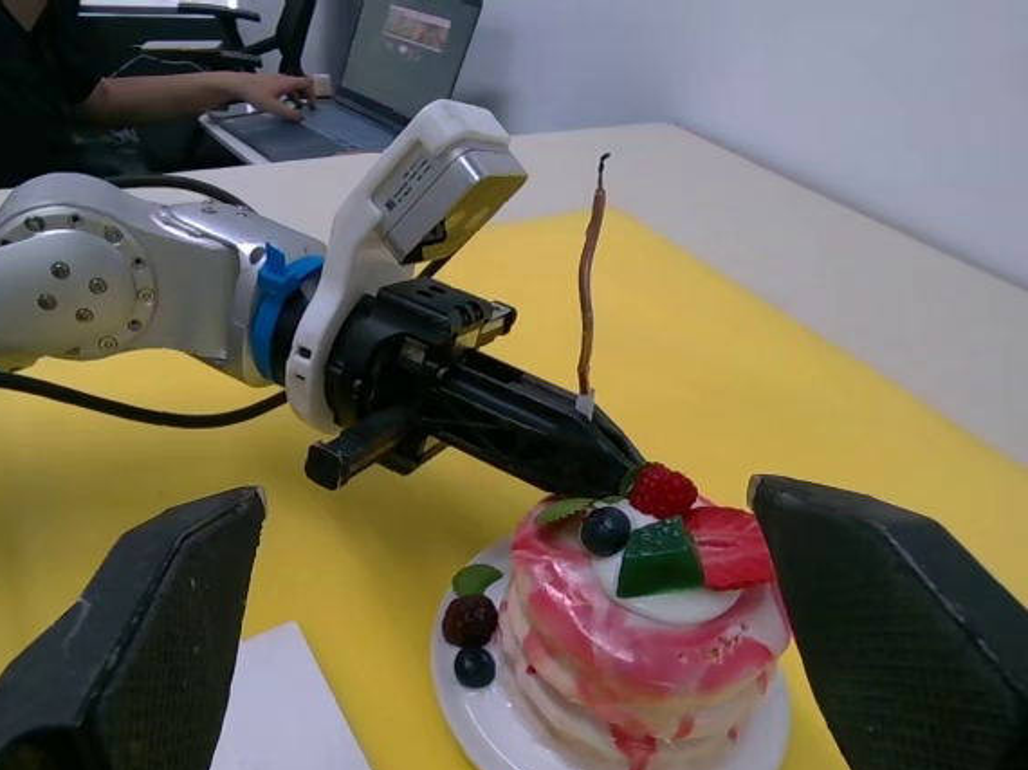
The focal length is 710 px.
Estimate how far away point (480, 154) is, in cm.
21.0
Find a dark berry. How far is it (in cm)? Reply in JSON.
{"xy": [473, 617], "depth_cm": 25.0}
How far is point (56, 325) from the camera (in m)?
0.247
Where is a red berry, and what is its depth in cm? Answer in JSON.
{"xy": [664, 495], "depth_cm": 21.4}
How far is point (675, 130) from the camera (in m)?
0.859
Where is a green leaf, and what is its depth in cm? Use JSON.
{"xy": [473, 577], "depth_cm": 27.0}
